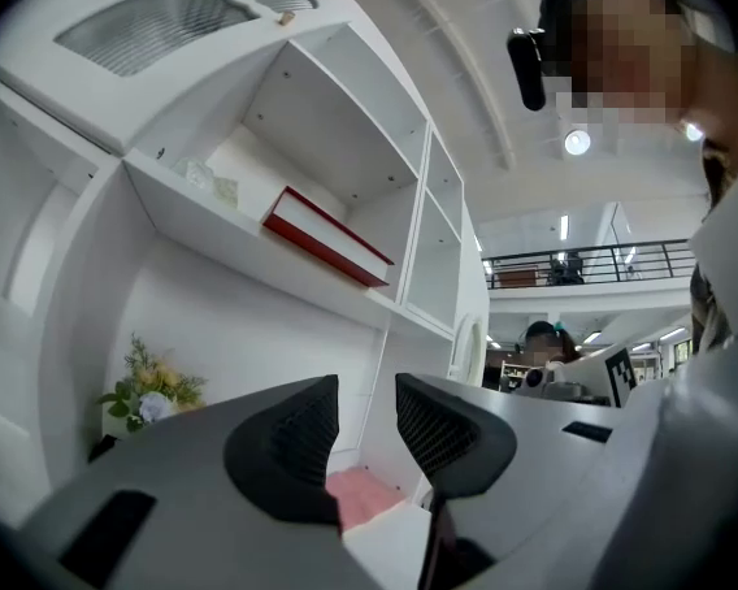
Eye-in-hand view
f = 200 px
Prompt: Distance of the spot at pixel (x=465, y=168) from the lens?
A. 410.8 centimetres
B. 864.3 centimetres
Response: A

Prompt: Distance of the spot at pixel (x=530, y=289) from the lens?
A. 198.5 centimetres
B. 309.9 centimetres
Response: B

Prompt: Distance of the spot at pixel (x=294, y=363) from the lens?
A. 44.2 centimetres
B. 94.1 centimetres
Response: A

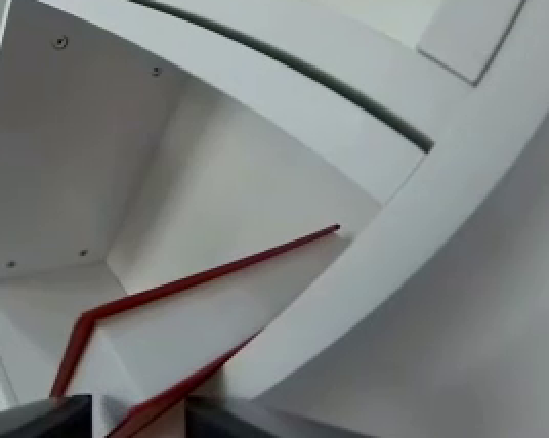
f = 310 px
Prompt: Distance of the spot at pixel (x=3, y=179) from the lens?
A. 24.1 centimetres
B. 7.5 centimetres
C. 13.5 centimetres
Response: A

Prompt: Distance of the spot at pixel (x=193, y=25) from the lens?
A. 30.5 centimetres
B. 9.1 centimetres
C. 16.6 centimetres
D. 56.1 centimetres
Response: B

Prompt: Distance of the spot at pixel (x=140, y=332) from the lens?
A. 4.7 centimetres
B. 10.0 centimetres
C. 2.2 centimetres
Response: B

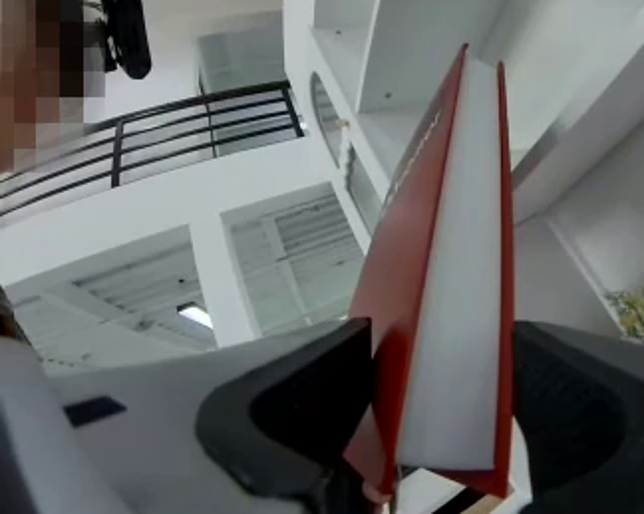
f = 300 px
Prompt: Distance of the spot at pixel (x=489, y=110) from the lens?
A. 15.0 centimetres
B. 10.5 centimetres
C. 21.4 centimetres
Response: B

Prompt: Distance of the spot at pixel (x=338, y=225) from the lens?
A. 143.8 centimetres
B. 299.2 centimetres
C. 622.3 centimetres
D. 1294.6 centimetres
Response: B

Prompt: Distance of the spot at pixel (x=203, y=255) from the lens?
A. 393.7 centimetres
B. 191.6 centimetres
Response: B

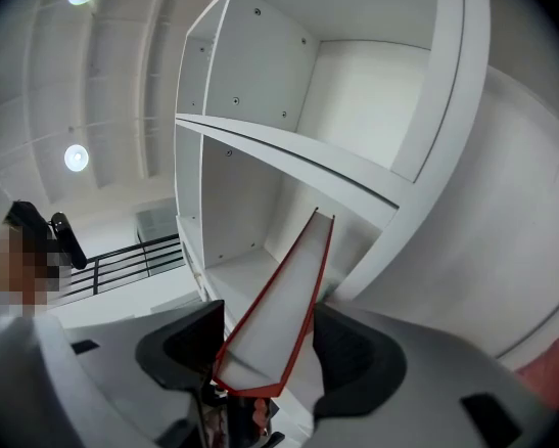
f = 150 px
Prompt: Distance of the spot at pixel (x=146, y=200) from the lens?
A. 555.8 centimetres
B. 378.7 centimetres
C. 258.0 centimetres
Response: C

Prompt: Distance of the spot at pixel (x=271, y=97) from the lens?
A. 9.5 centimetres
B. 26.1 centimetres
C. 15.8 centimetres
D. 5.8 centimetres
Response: B

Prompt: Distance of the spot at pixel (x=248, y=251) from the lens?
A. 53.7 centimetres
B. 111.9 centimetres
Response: A

